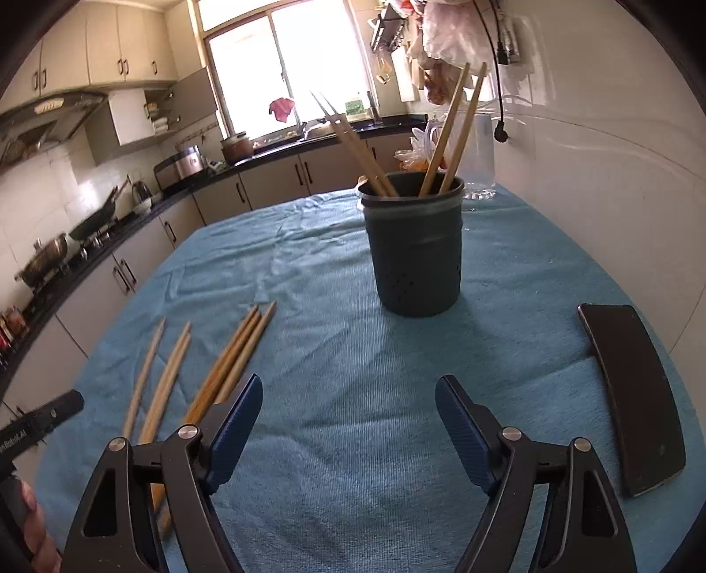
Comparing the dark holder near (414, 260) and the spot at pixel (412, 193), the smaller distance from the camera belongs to the dark holder near (414, 260).
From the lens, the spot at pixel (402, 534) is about 9.6 cm away.
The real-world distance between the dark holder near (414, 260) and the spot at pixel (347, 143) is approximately 10.8 cm.
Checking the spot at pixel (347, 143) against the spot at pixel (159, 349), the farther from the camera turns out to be the spot at pixel (159, 349).
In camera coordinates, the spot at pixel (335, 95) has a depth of 150.2 cm.
